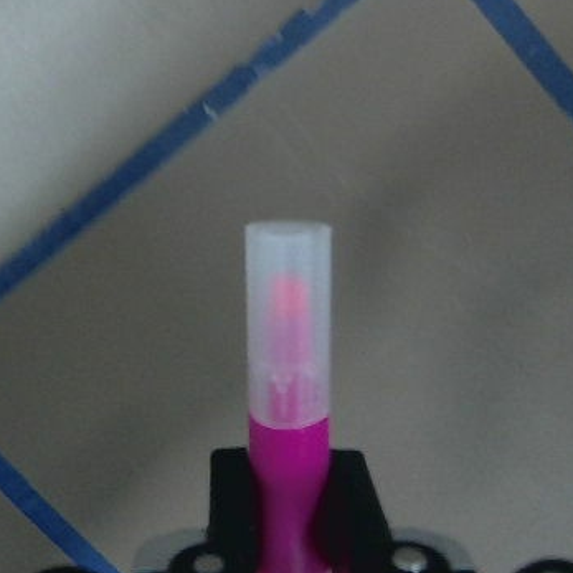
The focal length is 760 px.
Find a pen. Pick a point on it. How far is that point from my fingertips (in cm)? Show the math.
Where the fingertips would meet: at (286, 496), depth ~ 16.0 cm
Pen: at (286, 253), depth ~ 14.0 cm
Ahead = object depth - fingertip depth = 14.0 - 16.0 = -2.0 cm
Right of the fingertips ~ -0.1 cm
Down from the fingertips ~ -5.2 cm
Distance = sqrt(ahead**2 + right**2 + down**2) = sqrt((-2.0)**2 + (-0.1)**2 + (-5.2)**2) = 5.6 cm
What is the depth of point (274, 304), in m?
0.142
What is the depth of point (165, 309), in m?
0.267
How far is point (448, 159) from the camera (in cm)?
25.2
